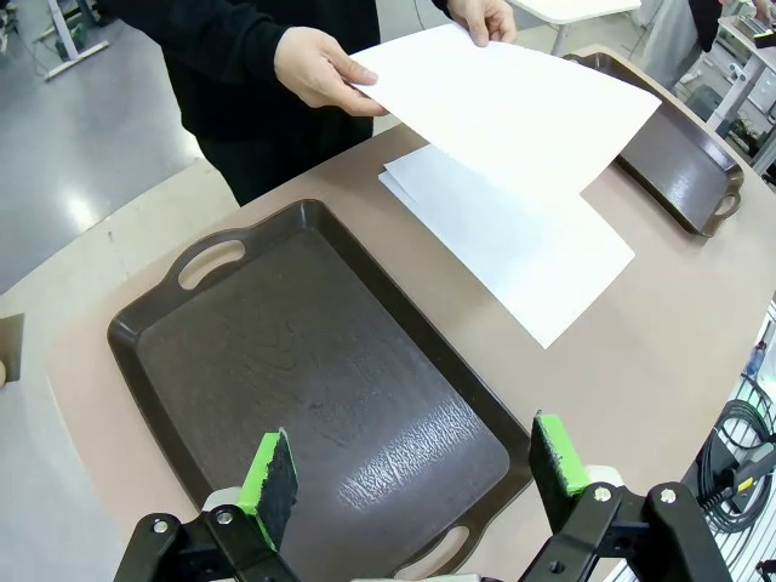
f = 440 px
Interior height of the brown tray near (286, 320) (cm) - 1.8 cm
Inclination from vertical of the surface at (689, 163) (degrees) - 90°
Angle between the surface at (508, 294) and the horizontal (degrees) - 0°
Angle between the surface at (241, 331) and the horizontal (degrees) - 1°
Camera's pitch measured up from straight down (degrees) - 24°
